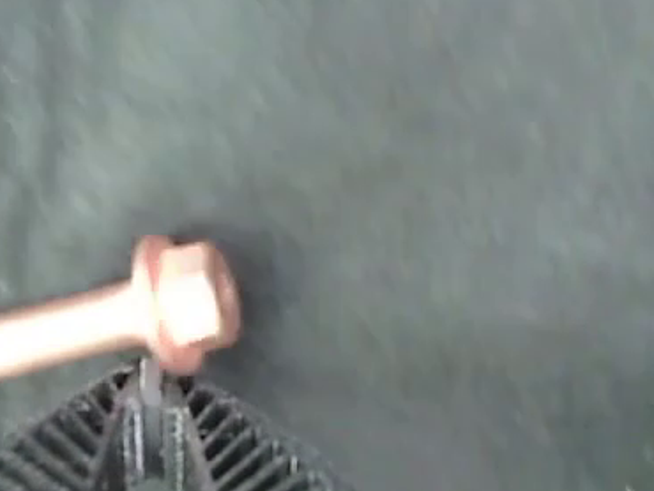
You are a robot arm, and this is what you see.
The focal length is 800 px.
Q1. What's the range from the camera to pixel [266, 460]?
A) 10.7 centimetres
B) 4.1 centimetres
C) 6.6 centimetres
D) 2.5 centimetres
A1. A)

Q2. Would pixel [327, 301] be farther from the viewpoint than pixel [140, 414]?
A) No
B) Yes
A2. B)

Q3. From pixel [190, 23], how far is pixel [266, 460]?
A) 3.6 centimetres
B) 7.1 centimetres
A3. B)

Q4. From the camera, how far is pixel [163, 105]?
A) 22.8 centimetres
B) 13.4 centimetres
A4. B)

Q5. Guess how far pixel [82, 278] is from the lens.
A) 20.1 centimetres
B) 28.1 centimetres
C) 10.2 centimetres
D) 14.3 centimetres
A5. D)

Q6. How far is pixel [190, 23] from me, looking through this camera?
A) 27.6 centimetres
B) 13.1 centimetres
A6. B)

